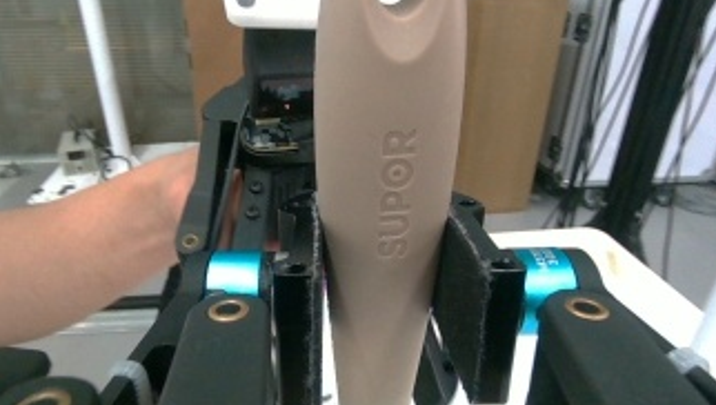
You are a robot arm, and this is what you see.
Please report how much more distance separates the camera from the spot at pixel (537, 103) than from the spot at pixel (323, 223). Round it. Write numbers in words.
One hundred eighty-three centimetres
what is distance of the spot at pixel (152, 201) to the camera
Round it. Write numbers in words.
Twenty-eight centimetres
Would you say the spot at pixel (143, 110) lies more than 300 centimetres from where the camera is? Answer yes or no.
No
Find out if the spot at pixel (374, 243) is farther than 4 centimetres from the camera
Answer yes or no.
Yes
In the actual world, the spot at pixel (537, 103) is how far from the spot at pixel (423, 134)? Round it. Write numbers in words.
Two hundred centimetres
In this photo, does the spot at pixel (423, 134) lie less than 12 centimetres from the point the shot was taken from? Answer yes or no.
Yes
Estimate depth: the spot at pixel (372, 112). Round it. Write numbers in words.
Eight centimetres
